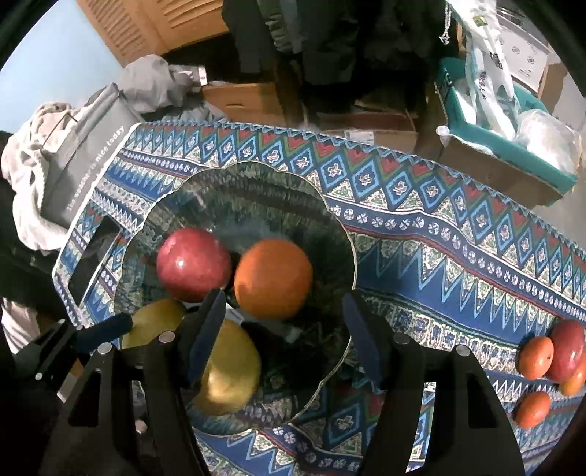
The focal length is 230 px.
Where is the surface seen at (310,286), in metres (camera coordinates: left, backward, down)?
(-0.021, -0.170, 0.038)

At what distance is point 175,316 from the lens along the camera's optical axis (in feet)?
0.590

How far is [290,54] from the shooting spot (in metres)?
0.374

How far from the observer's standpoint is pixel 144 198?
305mm

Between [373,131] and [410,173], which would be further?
[373,131]

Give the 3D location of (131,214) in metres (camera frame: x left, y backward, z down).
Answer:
(0.243, -0.301, -0.036)

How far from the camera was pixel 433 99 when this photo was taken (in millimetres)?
338

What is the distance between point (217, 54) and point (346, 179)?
2.638 feet

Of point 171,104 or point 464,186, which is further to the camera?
point 171,104

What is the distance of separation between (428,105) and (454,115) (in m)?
0.166

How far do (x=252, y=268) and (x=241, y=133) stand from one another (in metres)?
0.195

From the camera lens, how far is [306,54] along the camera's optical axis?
12.77 inches

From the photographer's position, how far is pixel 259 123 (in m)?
0.756

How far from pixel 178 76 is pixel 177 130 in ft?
1.438

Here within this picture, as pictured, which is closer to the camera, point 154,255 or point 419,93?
point 154,255

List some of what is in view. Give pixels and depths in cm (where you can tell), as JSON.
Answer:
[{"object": "grey bag", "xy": [84, 161]}, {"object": "dark glass bowl", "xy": [329, 227]}, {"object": "red apple", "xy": [194, 264], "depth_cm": 17.4}, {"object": "teal bin", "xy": [512, 147]}]

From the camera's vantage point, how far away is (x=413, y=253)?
0.153m

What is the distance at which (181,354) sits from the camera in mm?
67
